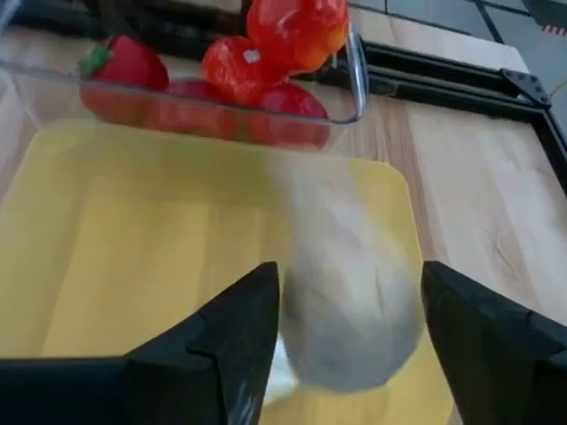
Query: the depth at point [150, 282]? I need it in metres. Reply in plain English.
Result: Point [150, 282] sits 0.276m from the camera.
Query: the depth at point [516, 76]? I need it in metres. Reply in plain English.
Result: Point [516, 76] sits 0.526m from the camera.
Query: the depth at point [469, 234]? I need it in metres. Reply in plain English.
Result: Point [469, 234] sits 0.362m from the camera.
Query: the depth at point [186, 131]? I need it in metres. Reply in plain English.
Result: Point [186, 131] sits 0.303m from the camera.
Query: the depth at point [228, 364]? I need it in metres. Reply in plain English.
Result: Point [228, 364] sits 0.066m from the camera.
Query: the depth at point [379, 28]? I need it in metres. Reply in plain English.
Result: Point [379, 28] sits 0.533m from the camera.
